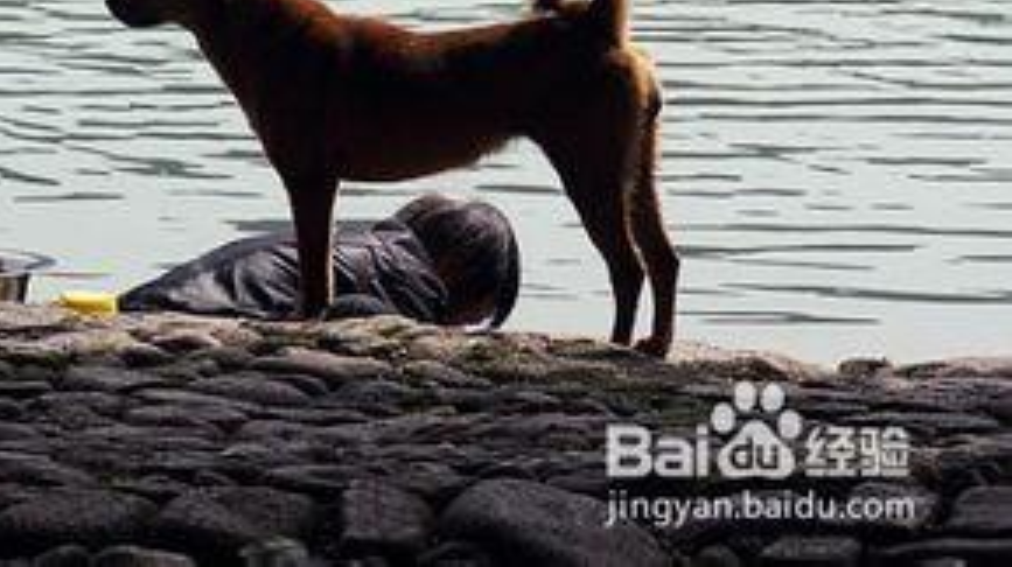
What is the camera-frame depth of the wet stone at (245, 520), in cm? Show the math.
Edge pixels: (155, 523), (314, 523)
Real size across the line of sight ≈ 26.5 cm
Size in pixels = 314 − 155 = 159 px
Focal length ≈ 8910 px
Depth = focal length × real size / size in pixels = 8910 × 26.5 / 159 = 1485.0 cm
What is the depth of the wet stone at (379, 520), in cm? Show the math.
Edge pixels: (338, 520), (433, 520)
Real size across the line of sight ≈ 15.9 cm
Size in pixels = 433 − 338 = 95 px
Depth = focal length × real size / size in pixels = 8910 × 15.9 / 95 = 1491.3 cm
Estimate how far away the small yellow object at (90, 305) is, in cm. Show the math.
Edge pixels: (55, 302), (118, 305)
Real size across the line of sight ≈ 17.3 cm
Size in pixels = √((118 − 55)² + (305 − 302)²) = 63 px
Depth = focal length × real size / size in pixels = 8910 × 17.3 / 63 = 2446.7 cm
